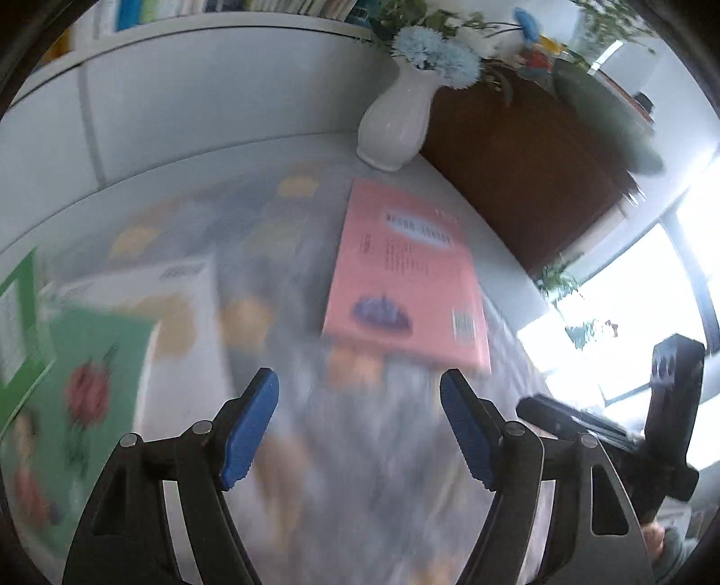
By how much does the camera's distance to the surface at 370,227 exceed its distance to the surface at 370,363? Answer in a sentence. The distance from the camera to the surface at 370,227 minus the distance to the surface at 370,363 comes out to 2.9 inches.
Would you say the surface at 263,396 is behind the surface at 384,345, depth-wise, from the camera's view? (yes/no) No
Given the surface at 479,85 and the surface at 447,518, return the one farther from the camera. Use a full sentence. Looking at the surface at 479,85 and the surface at 447,518, the one further back is the surface at 479,85.
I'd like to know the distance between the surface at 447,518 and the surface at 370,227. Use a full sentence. Going straight from the surface at 447,518 to the surface at 370,227 covers 10.8 inches.
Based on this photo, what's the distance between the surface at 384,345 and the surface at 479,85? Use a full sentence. The Euclidean distance from the surface at 384,345 to the surface at 479,85 measures 15.6 inches.
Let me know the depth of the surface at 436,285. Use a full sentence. Along the camera's viewing axis, the surface at 436,285 is 10.4 inches out.
